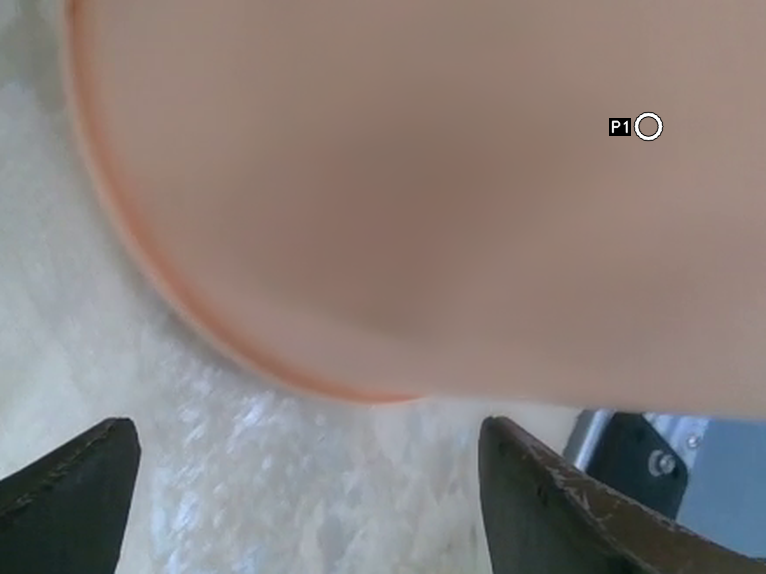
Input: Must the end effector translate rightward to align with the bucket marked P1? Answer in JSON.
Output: {"value": true}
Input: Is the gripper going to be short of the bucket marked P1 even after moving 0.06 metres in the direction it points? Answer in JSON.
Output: {"value": false}
